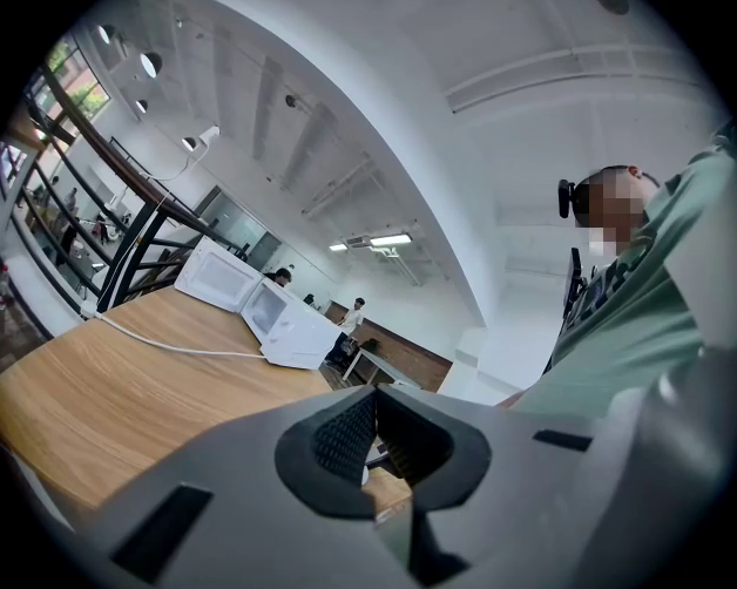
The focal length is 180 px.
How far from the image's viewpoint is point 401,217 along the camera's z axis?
136.31 inches

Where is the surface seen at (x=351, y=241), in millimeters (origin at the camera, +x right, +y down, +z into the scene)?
(-441, -1382, 4477)

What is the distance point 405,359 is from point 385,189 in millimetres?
3391

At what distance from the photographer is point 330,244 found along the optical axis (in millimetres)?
6258

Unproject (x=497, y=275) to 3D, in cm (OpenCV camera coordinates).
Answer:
(196.1, -30.4, 235.7)

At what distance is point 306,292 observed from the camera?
6.23 metres

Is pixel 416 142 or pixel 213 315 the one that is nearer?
pixel 213 315

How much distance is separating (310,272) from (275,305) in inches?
224.78

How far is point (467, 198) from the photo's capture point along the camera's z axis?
160.9 centimetres

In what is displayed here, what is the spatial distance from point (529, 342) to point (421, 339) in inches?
76.95

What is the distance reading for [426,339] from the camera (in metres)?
3.40

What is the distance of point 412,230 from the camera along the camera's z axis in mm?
3323

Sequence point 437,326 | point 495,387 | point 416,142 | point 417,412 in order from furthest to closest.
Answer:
point 437,326 → point 495,387 → point 416,142 → point 417,412

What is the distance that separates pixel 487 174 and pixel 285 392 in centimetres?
283.6

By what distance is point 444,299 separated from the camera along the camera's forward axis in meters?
3.62

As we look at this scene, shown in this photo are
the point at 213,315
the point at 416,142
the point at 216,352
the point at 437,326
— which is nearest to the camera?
the point at 216,352

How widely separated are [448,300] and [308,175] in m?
4.53

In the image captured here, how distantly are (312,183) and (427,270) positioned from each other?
3.68 m

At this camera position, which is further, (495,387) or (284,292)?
(495,387)

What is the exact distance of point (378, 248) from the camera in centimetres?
383.8

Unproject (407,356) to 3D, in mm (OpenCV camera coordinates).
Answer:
(813, 1281, 3516)

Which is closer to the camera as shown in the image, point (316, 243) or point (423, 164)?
point (423, 164)

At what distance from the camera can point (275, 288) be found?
2.544 ft
